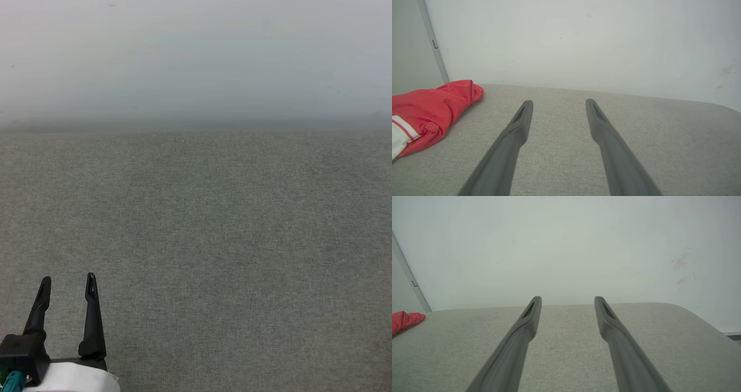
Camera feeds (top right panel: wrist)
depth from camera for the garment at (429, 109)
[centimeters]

Its depth is about 25.1 cm.

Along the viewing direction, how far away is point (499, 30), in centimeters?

55.0 cm, roughly.

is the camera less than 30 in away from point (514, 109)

Yes

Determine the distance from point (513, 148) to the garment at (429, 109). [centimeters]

Approximately 30.0 cm.

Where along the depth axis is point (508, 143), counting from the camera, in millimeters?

About 69 mm from the camera.

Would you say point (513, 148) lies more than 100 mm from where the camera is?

No

